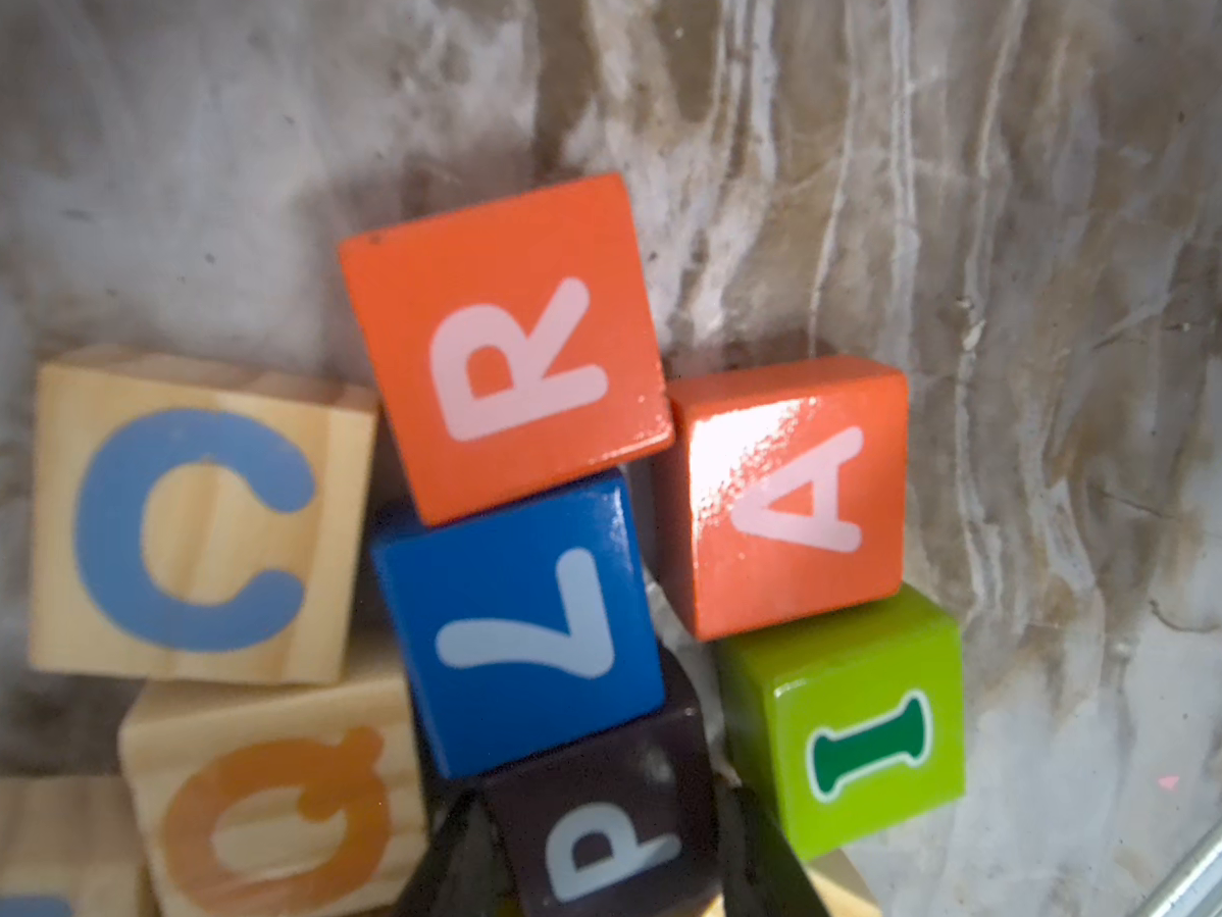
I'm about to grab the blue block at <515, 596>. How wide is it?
2.8 centimetres

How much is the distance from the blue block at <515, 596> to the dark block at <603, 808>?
3.0 centimetres

